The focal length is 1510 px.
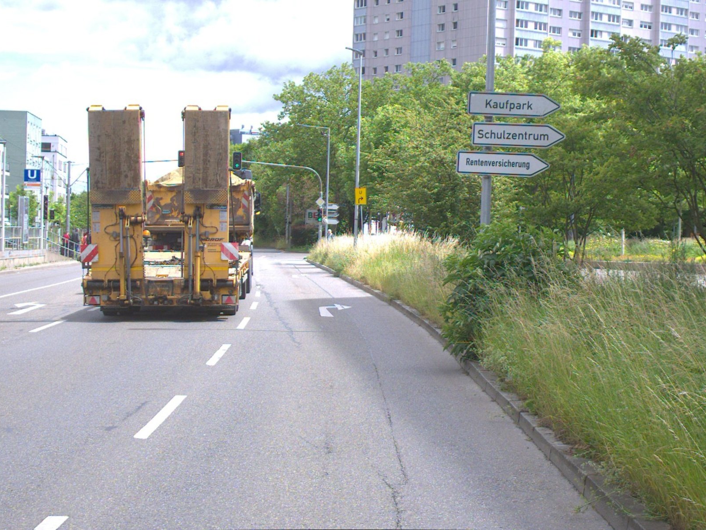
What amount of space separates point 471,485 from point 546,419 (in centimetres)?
237

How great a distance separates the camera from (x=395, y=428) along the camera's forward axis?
12.1 meters

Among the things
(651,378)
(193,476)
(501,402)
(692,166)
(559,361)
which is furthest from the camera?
(692,166)

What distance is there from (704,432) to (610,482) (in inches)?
46.5

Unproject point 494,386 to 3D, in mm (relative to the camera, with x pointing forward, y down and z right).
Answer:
(14672, 1169, 1374)

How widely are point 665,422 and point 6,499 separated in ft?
12.3

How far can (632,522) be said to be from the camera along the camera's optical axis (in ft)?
24.7

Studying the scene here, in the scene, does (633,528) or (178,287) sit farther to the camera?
(178,287)

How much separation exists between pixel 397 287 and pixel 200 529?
87.7 feet

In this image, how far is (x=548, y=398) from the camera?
11.6 metres

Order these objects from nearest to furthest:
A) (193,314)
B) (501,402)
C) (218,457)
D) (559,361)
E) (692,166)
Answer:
(218,457) < (559,361) < (501,402) < (692,166) < (193,314)

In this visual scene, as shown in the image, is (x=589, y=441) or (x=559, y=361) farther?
(x=559, y=361)

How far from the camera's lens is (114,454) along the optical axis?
10.5m

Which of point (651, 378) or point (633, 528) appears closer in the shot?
point (633, 528)

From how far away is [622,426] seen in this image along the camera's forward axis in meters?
8.41

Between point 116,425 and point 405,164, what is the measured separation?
151 feet

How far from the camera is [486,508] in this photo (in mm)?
8694

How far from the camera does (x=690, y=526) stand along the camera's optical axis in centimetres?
710

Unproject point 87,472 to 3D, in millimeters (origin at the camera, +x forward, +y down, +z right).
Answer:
(9653, 1318, -1699)

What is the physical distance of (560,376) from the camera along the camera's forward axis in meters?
10.9

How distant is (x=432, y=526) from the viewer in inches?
320

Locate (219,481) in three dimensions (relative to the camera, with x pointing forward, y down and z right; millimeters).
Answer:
(9479, 1346, -834)

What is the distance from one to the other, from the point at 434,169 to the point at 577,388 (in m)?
48.3
